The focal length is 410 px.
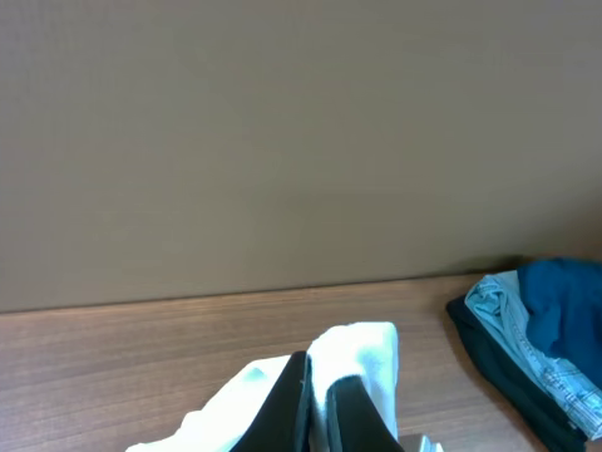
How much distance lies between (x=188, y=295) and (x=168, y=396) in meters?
0.15

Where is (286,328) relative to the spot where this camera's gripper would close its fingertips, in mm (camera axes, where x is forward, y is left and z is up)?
(541, 26, -125)

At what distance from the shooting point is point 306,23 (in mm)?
343

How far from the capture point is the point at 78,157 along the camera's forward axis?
0.40m

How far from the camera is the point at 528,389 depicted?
597 millimetres

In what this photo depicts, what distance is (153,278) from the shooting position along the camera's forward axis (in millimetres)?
583

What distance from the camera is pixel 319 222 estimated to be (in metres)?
0.56

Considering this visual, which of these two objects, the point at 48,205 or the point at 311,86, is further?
the point at 48,205

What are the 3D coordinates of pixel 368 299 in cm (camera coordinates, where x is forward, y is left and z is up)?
(70.0, -11.7, -12.7)

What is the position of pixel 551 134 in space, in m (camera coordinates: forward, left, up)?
(0.515, -0.329, 0.120)

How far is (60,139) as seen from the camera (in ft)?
1.26

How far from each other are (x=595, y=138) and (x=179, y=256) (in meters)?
0.59

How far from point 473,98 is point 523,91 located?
6.2 cm

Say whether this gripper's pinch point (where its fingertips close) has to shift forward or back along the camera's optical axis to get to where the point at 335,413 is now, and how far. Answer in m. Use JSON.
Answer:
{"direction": "back", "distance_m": 0.030}

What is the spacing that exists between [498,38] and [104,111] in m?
0.38

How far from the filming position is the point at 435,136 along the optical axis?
1.557ft

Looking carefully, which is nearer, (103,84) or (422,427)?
(103,84)

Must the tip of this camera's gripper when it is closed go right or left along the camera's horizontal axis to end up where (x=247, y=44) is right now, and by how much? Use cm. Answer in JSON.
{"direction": "left", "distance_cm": 4.9}

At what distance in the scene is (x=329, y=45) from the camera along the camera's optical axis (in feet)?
1.19

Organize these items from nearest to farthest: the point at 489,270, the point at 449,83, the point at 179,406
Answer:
1. the point at 449,83
2. the point at 179,406
3. the point at 489,270

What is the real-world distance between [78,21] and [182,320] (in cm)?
42.4

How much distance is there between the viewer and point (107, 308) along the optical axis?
0.61 m

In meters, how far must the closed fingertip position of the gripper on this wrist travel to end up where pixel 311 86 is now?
0.34

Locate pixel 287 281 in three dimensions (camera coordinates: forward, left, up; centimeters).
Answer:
(66.2, 2.0, -9.0)

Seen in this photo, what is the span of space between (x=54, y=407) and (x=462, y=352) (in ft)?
1.93

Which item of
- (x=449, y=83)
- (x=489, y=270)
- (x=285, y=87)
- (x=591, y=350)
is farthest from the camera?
(x=489, y=270)

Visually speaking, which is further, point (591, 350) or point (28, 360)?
point (591, 350)
